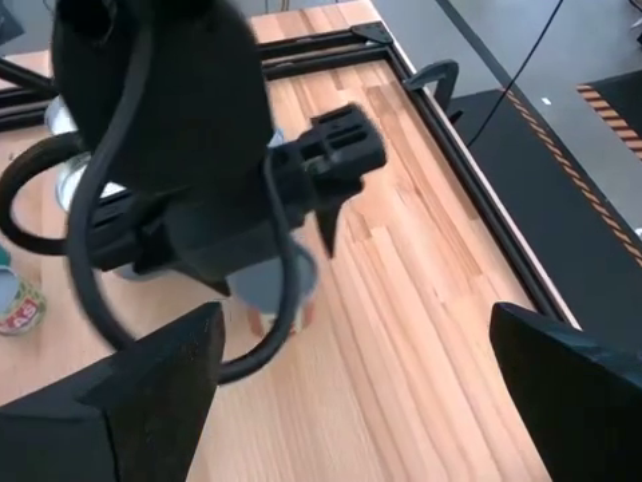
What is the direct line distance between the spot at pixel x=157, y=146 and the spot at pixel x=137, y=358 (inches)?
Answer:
~3.4 in
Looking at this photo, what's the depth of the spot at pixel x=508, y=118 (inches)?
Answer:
~75.6 in
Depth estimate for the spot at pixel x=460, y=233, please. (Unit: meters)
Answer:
~0.586 m
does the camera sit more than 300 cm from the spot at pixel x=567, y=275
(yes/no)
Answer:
no
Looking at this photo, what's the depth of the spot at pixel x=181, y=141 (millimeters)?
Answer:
~142 mm
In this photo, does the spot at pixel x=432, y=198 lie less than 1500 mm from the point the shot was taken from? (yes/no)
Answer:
yes
